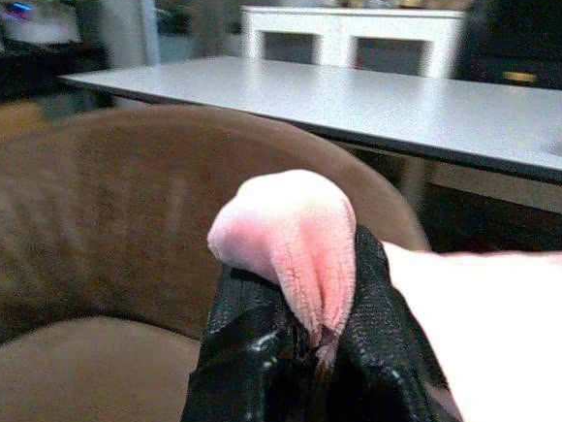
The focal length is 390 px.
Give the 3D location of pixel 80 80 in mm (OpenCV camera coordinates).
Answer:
(-518, -338, 996)

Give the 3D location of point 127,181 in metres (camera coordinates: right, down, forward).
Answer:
(-0.268, -0.051, 0.680)

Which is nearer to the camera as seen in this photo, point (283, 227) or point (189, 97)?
point (283, 227)

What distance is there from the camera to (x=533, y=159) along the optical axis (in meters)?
0.56

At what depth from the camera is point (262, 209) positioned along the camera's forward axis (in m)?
0.07

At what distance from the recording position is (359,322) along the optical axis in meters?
0.06

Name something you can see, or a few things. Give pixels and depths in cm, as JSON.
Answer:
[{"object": "brown round-backed sofa chair", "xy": [106, 205], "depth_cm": 68.4}, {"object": "long white table", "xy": [346, 98], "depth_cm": 87.7}, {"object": "pink pillow", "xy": [294, 238], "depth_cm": 6.3}, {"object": "blurred white cabinet", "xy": [346, 34], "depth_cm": 123.3}]

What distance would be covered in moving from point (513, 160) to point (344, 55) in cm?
83.4

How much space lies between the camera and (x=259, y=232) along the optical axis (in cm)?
6.5

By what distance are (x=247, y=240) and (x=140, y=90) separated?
0.93 metres

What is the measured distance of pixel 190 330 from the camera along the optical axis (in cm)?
69.5

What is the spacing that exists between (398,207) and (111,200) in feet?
1.56

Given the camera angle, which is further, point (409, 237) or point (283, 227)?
point (409, 237)

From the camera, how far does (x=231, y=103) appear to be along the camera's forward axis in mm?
812

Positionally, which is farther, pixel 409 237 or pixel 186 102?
pixel 186 102

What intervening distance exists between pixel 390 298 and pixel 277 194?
0.083 ft

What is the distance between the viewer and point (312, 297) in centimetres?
6.2

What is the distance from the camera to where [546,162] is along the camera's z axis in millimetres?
552
